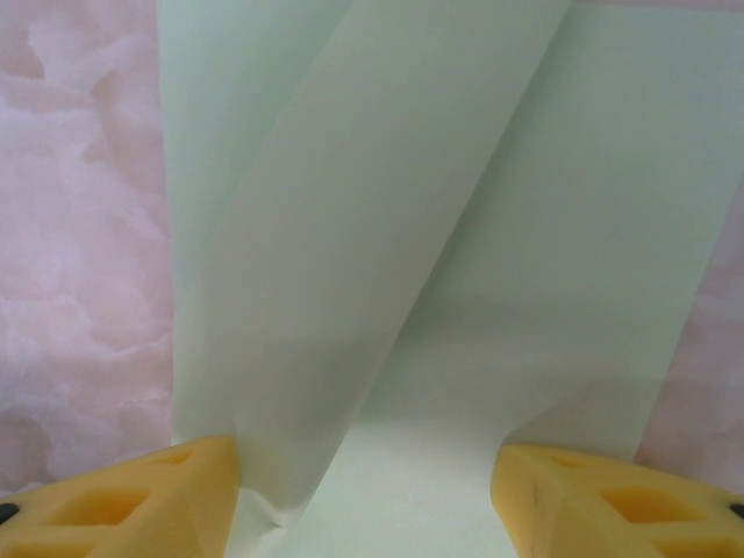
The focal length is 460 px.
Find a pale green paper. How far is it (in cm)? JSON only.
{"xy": [541, 331], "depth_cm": 7.8}
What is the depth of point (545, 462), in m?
0.077
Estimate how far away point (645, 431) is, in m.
0.078
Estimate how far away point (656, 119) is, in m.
0.064
